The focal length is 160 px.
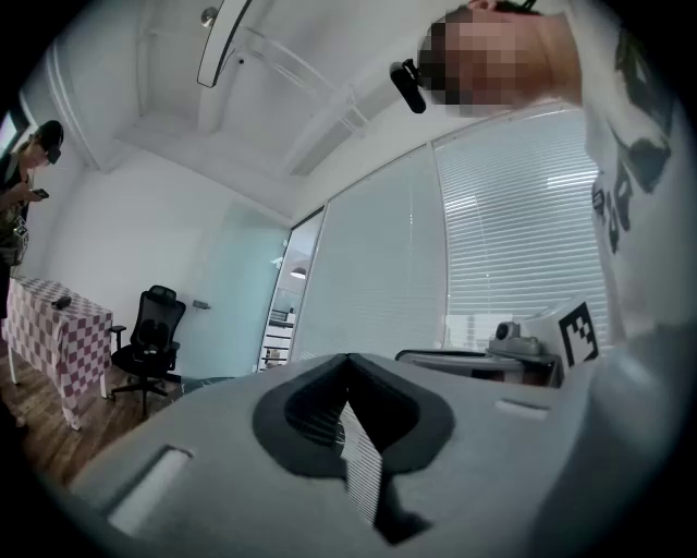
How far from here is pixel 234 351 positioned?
5.569 ft

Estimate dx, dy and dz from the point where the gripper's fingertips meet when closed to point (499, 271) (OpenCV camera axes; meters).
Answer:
(0.573, -0.072, 0.393)

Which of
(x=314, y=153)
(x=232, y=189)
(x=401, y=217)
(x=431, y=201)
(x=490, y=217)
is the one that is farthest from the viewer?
(x=314, y=153)

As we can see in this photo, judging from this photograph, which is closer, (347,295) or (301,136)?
(347,295)

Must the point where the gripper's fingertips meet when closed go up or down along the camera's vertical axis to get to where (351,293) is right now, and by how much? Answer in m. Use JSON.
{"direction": "down", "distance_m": 0.052}

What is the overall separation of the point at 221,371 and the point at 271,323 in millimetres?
982

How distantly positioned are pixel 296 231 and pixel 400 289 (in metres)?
2.00

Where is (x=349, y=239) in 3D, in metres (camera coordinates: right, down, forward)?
(0.004, -0.281, 1.208)

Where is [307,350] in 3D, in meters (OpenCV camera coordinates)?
(-0.303, 0.548, 1.143)

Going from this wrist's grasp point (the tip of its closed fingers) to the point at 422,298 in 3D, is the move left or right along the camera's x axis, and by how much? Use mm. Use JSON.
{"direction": "right", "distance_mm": 322}

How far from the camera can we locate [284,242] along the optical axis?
230.5 cm

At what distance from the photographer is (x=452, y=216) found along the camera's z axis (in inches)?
27.36

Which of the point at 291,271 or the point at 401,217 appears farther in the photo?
the point at 291,271

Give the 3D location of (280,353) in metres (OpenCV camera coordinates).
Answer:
(-1.093, 1.238, 2.393)

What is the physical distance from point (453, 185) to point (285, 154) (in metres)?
2.79

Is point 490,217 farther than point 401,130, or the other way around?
point 401,130

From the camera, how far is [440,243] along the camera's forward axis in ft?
2.32

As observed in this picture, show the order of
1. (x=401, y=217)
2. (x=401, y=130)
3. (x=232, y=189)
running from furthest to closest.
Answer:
(x=232, y=189) > (x=401, y=130) > (x=401, y=217)

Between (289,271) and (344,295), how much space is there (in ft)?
6.54

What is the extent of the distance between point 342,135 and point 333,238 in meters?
1.90

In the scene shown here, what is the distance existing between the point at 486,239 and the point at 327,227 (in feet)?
4.15

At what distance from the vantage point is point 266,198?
2202 mm

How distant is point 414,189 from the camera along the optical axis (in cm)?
90.4

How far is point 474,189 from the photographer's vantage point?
2.089 ft

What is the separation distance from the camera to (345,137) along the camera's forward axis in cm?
204.5

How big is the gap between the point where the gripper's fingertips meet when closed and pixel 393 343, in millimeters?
697

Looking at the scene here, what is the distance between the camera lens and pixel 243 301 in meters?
1.84
